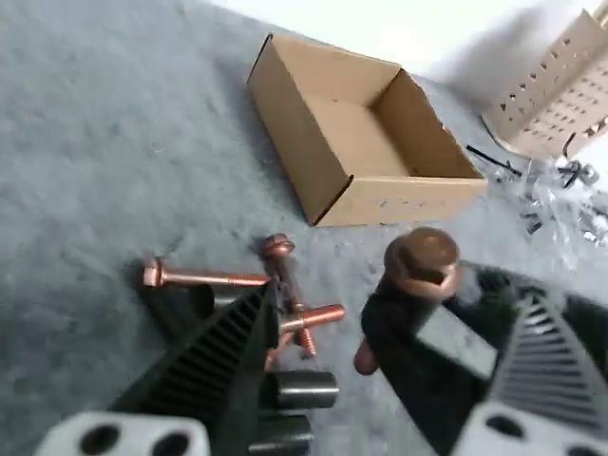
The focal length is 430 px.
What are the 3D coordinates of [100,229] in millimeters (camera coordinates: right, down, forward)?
(-103, 0, 218)

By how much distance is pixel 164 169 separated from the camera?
0.860 feet

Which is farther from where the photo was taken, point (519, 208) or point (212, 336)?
point (519, 208)

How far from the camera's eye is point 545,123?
53.8 cm

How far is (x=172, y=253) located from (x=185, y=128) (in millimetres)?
103

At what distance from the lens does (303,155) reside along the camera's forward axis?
0.30 m

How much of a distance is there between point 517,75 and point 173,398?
0.68 metres

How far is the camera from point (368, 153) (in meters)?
0.39

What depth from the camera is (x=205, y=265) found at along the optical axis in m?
0.24

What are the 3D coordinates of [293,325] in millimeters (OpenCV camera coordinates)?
(-5, 52, 233)

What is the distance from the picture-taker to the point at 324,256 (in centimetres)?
28.6

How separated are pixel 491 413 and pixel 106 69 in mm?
307

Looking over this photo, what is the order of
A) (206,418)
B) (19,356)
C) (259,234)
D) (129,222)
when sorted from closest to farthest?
(206,418)
(19,356)
(129,222)
(259,234)

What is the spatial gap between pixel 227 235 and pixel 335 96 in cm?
21.1

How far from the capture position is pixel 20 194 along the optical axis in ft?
0.68

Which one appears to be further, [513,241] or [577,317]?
[513,241]

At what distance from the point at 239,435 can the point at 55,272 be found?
0.15m

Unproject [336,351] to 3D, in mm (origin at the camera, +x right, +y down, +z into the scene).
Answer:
(19, 70, 246)

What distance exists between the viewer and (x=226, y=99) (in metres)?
0.34

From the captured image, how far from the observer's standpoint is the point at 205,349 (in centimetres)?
10.0

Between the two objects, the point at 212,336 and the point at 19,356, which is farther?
the point at 19,356

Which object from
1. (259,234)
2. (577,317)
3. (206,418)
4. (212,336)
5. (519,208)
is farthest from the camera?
(519,208)

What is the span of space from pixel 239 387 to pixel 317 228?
210 mm
